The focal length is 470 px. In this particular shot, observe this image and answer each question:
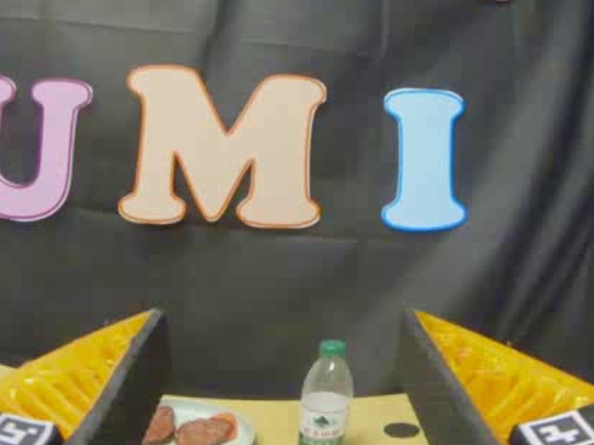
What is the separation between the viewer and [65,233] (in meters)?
0.80

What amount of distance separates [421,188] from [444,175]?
5.5 cm

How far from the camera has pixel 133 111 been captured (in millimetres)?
801

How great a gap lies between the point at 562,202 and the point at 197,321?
0.77 meters

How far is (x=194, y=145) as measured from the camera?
2.666ft

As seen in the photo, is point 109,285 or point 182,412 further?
point 109,285

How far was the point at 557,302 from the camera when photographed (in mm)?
924

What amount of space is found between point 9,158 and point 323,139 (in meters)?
0.60

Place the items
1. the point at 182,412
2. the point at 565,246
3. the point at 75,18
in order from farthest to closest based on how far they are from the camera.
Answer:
1. the point at 565,246
2. the point at 75,18
3. the point at 182,412

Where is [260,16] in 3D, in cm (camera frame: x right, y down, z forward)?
(-7.0, -44.0, 81.0)

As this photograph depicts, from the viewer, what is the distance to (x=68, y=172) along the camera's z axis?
2.603 feet

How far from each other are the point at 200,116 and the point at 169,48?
16.4 cm

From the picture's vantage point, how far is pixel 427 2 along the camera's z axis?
0.85 meters

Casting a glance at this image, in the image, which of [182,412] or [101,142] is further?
[101,142]

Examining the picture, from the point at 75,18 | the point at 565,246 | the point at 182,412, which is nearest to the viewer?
the point at 182,412

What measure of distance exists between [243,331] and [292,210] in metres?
0.27

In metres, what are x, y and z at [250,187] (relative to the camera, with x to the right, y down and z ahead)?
(-0.082, -0.070, 0.832)

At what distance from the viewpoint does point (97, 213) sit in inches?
31.71

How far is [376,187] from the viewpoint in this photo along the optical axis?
86.0cm

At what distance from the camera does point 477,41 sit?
2.857ft

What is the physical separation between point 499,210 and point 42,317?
2.974 ft

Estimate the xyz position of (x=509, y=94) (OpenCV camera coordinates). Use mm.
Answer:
(448, -290, 887)
